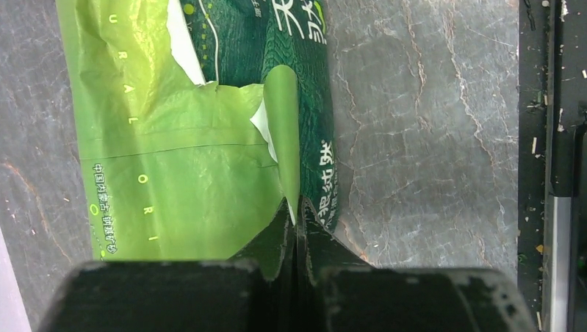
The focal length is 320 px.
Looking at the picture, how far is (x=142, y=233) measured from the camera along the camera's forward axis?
0.144 m

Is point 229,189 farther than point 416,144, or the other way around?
point 416,144

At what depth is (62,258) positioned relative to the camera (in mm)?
472

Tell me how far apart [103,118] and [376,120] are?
195 millimetres

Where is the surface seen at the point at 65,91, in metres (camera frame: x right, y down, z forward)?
(-0.280, -0.092, 0.394)

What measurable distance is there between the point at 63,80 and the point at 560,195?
51.8 centimetres

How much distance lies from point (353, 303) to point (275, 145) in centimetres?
11.2

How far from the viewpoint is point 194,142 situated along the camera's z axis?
143 millimetres

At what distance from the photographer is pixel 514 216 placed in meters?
0.236

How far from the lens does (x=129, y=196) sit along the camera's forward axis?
0.464ft

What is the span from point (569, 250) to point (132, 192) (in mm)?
291

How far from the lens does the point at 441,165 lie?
24.8 centimetres

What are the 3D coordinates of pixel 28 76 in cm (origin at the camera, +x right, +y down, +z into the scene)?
(-34.3, -11.6, 41.5)

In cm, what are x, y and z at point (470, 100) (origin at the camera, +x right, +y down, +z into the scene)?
(13.2, -4.9, 23.1)

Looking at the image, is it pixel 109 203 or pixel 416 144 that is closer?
pixel 109 203

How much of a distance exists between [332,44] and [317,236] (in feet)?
0.679

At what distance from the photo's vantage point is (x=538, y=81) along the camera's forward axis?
0.702ft

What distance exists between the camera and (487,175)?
0.237 metres

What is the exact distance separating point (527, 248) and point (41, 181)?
578 mm

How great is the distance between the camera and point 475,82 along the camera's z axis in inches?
8.96
